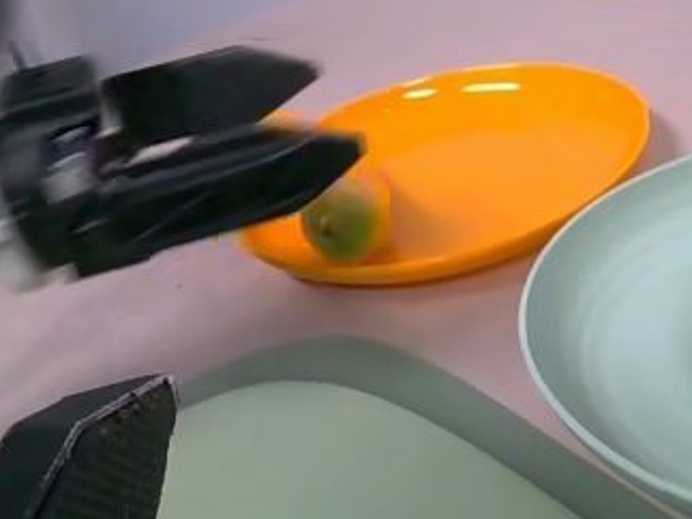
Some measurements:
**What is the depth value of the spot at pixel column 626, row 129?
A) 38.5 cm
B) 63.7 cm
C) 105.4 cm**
A

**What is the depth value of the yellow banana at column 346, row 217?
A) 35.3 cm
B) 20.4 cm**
A

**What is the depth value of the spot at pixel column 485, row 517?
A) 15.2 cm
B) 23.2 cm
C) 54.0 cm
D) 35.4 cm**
B

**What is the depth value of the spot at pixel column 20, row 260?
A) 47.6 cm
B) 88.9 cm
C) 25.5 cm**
C

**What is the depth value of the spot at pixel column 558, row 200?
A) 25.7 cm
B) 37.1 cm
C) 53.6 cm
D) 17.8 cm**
B

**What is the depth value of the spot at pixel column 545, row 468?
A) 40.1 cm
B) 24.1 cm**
B

